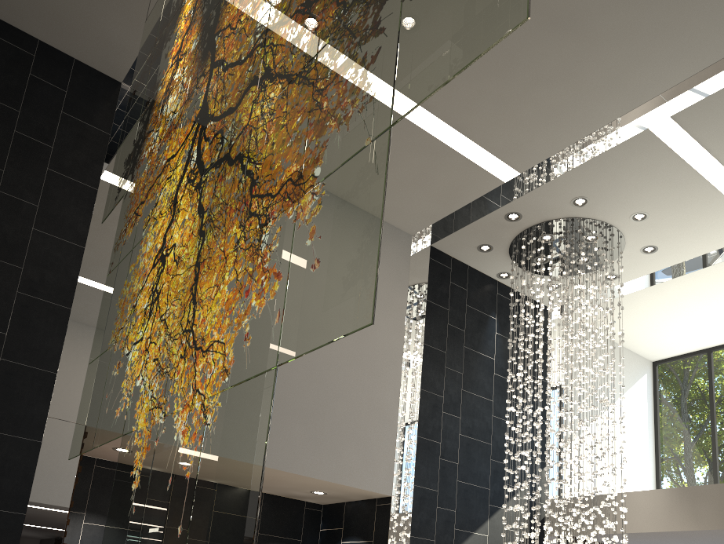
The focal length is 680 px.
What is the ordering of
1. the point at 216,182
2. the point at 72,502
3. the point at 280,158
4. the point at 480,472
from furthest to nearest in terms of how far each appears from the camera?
the point at 480,472 > the point at 72,502 > the point at 216,182 > the point at 280,158

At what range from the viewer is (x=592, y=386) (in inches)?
275

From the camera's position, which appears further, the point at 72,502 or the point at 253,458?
the point at 72,502

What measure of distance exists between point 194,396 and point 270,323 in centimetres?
52

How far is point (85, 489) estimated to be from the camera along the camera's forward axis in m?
6.22

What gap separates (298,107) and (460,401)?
237 inches

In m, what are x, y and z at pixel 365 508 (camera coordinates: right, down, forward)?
(0.04, 2.57, 7.13)

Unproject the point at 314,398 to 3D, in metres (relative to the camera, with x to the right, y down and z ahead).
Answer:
(-0.47, 1.25, 6.68)

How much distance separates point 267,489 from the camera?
716 cm

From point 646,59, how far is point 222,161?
417 cm

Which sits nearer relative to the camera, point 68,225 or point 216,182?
point 216,182

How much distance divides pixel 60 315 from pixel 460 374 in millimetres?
4578

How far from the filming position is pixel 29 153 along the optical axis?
5.79 metres

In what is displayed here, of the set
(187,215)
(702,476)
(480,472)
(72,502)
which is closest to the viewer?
(187,215)

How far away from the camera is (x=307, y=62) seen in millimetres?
2559

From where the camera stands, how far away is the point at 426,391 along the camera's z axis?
7.67 m

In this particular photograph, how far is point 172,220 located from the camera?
3.35 m

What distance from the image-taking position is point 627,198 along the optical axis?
7.38 m

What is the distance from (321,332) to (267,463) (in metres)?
4.62

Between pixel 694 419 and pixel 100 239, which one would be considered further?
pixel 694 419

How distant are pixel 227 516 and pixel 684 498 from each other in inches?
277

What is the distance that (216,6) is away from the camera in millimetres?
3867

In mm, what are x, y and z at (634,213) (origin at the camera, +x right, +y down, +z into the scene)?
(2911, -585, 7605)
